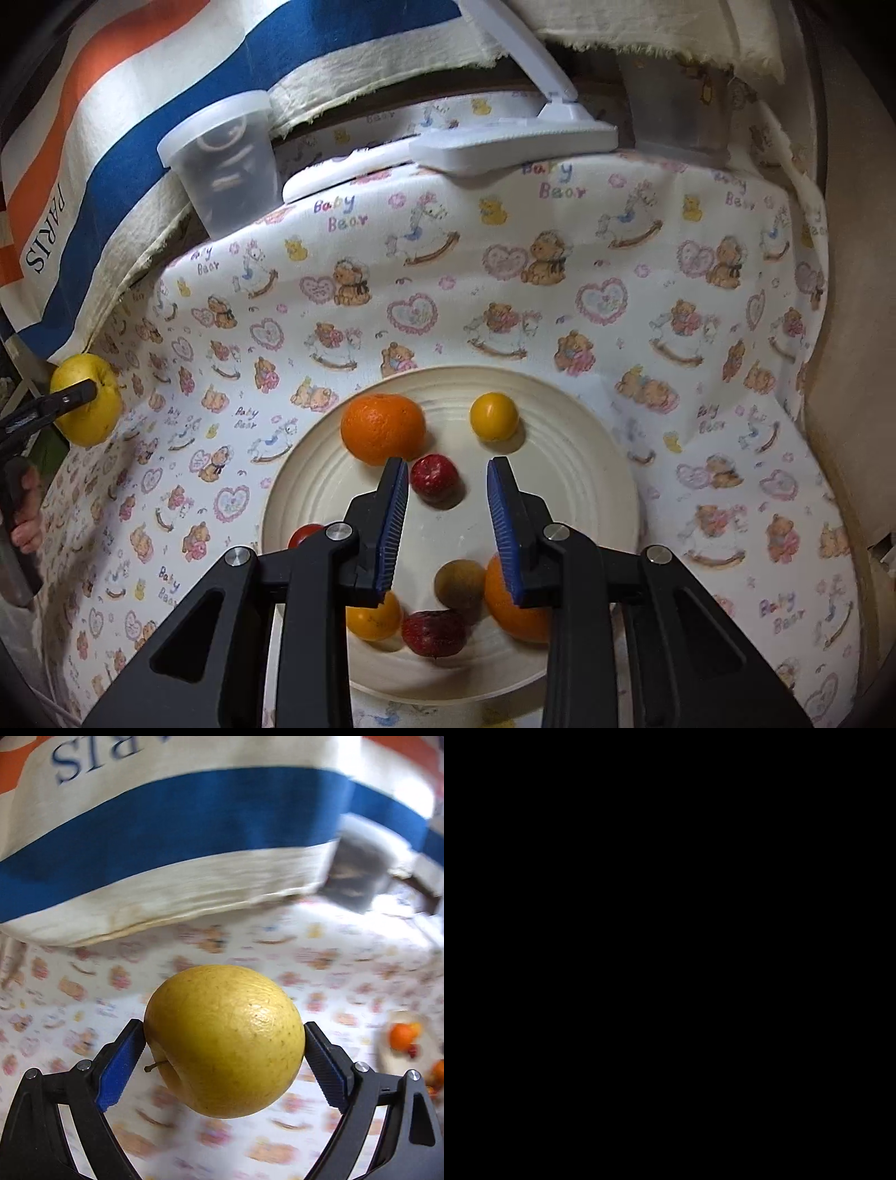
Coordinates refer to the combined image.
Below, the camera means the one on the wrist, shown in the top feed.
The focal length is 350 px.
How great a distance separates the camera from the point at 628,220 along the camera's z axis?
0.572ft

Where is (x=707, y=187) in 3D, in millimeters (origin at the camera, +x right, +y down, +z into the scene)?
(165, -121, 147)

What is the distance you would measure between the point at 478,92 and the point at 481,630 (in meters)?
0.37

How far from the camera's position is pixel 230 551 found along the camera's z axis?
0.06 m

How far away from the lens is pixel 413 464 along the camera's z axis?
19.6 cm

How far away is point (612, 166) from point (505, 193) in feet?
0.23

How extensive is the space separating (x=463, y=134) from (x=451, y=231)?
0.06 meters

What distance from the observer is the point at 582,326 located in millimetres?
224

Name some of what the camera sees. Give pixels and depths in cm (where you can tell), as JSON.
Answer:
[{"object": "grey container", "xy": [678, 112]}, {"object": "cream plate", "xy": [586, 476], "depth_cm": 16.3}, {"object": "clear plastic tub", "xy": [222, 162]}, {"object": "white folding lamp", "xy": [515, 139], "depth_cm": 15.1}, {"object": "dark red fruit", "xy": [434, 476], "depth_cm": 17.3}, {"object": "brown kiwi", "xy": [459, 584], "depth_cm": 12.7}]

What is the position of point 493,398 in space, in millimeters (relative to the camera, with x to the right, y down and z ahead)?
(26, 12, 194)

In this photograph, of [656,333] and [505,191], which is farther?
[656,333]

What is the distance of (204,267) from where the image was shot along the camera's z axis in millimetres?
218

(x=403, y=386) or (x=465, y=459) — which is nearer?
(x=465, y=459)

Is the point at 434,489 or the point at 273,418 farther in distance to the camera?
the point at 273,418

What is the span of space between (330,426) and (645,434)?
21.8 centimetres

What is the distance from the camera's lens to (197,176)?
179 millimetres

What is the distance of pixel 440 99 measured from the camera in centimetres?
22.2

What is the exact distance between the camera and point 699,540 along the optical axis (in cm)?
13.8
